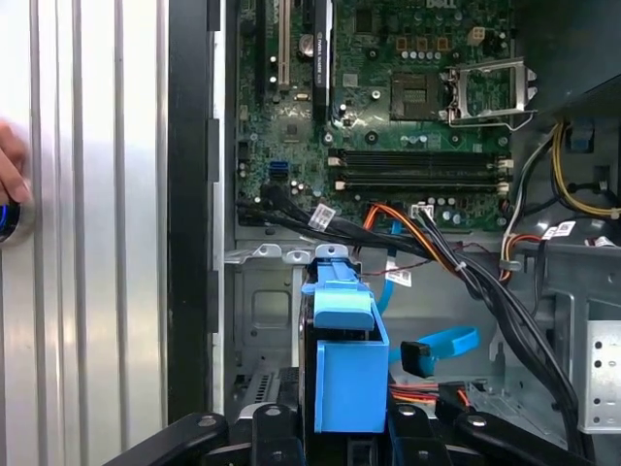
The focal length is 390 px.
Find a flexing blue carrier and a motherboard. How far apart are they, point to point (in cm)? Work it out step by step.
Flexing blue carrier: at (352, 366), depth ≈ 11.1 cm
Motherboard: at (347, 106), depth ≈ 34.3 cm
Difference across the image ≈ 15.6 cm
Depth difference = 34.3 − 11.1 = 23.2 cm
Distance = √(difference across the image² + depth difference²) = √(15.6² + 23.2²) = 28.0 cm
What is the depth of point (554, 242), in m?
0.28
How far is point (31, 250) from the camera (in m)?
0.36
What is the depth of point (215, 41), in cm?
19.1
